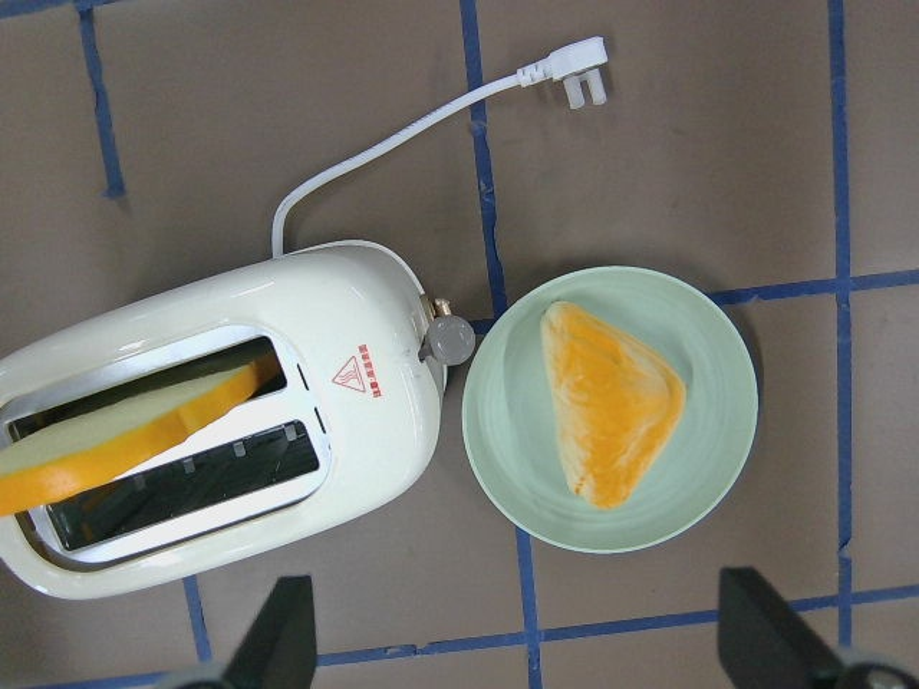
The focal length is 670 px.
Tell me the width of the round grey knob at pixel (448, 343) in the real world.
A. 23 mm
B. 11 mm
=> A
